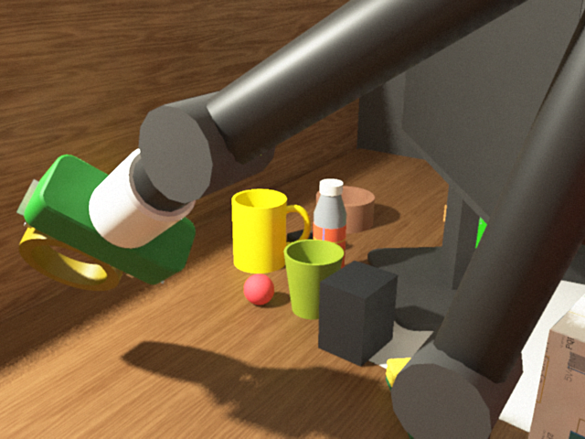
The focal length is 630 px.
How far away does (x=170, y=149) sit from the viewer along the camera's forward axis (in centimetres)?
40.0

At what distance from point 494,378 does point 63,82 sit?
626mm

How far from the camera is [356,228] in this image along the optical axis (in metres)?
1.034

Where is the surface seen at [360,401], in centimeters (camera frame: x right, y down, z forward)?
(6.9, 18.5, 64.3)

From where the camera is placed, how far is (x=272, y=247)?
89.1 centimetres

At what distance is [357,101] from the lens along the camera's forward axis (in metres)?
1.460

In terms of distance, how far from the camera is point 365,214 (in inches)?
40.67

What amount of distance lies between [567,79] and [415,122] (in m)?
0.660

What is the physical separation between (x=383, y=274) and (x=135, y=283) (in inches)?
13.99

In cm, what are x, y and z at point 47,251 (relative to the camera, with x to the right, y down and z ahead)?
(-25.0, 3.2, 63.9)

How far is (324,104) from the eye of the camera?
36.0cm

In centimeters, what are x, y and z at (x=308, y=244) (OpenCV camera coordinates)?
(2.0, 3.2, 81.2)

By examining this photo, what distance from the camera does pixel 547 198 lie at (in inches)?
12.57

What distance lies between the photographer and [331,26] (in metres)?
0.341

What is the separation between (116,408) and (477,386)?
0.395 meters

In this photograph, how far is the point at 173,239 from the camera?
1.809 ft
